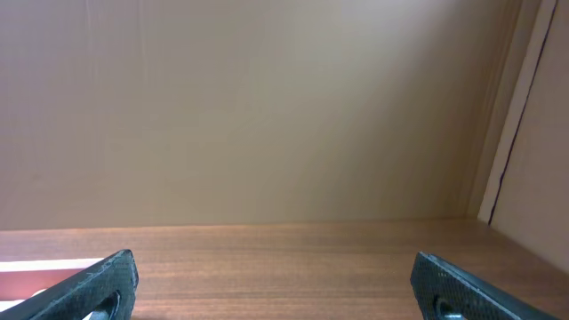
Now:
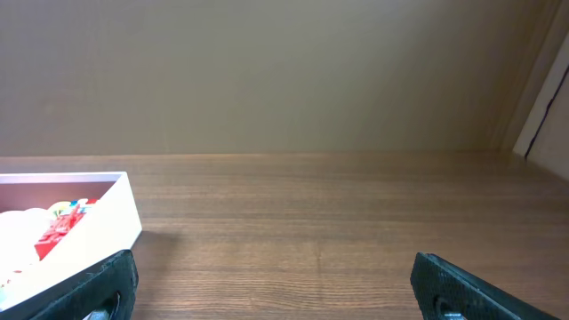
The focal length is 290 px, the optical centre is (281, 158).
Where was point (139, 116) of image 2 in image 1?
[127, 191]
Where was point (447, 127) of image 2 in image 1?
[417, 197]
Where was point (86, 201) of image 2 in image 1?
hidden
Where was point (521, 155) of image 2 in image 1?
[485, 222]
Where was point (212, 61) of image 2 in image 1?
[200, 141]
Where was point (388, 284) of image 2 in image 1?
out of view
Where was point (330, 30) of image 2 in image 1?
[307, 115]
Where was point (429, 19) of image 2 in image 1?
[392, 106]
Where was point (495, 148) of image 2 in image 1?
[462, 214]
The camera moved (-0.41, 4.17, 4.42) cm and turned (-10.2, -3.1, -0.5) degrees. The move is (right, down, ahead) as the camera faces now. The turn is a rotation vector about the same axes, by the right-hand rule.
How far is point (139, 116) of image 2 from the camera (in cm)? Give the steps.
Match in image 1: (127, 191)
Lens distortion: small
Corrected for the turn = (127, 191) rotated by (10.2, 3.1, 0.5) degrees = (147, 138)
Disparity in y = 138 - 116 = 22 px
Pixels from centre = 138 - 158 = -20 px
Depth = (focal length * move down - pixels from centre * move ahead) / disparity = (290 * 4.17 - (-20) * 4.42) / 22 = (1209.3 - (-88.4)) / 22 = 1297.7 / 22 = 59.0 cm
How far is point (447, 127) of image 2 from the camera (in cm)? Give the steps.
Match in image 1: (417, 197)
Lens distortion: small
Corrected for the turn = (417, 197) rotated by (10.2, 3.1, 0.5) degrees = (435, 147)
Disparity in y = 147 - 127 = 20 px
Pixels from centre = 147 - 158 = -11 px
Depth = (focal length * move down - pixels from centre * move ahead) / disparity = (290 * 4.17 - (-11) * 4.42) / 20 = (1209.3 - (-48.62)) / 20 = 1257.92 / 20 = 62.9 cm
